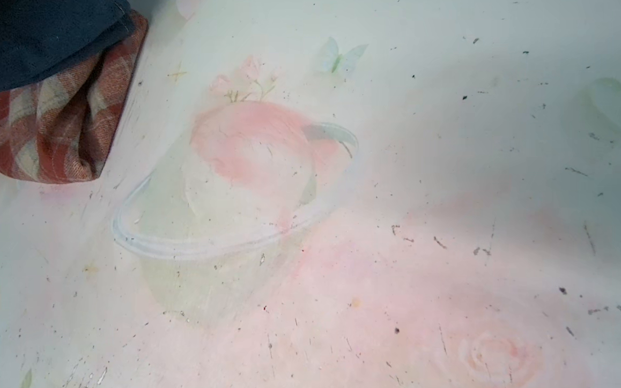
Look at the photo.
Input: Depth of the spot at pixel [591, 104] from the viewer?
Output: about 222 mm
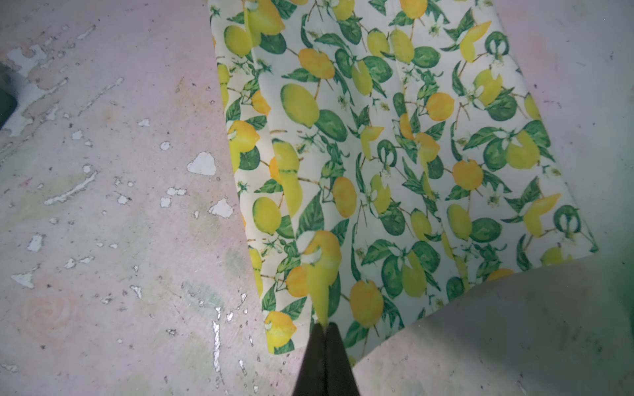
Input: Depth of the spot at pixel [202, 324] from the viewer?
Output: about 161 mm
